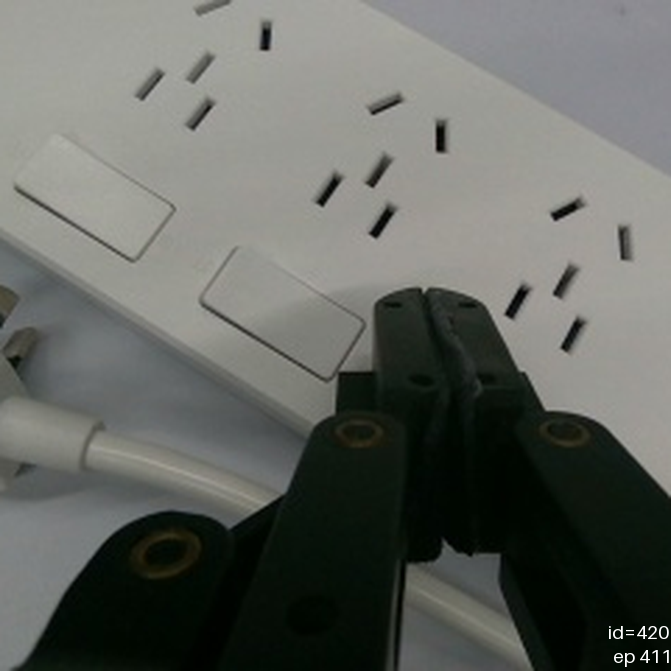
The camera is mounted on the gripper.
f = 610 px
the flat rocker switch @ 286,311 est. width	0.014 m.
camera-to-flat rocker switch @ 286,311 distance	0.115 m.
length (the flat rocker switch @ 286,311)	0.029 m.
